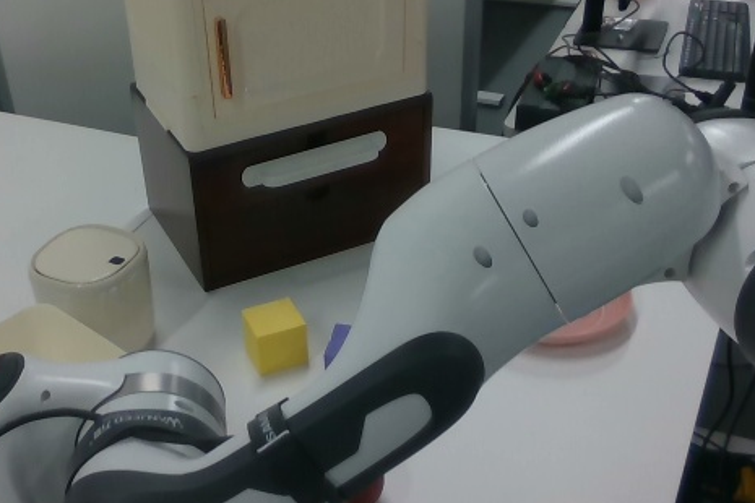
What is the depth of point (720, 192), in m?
0.543
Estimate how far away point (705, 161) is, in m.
0.523
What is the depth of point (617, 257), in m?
0.522
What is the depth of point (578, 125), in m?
0.537
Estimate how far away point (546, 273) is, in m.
0.524
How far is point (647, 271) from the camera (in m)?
0.539
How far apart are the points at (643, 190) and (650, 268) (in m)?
0.050
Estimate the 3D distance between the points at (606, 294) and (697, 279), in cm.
6.4
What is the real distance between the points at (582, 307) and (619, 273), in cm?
2.8
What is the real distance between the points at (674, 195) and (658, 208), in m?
0.011
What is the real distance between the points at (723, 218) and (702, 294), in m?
0.047
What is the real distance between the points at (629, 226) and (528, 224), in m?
0.051
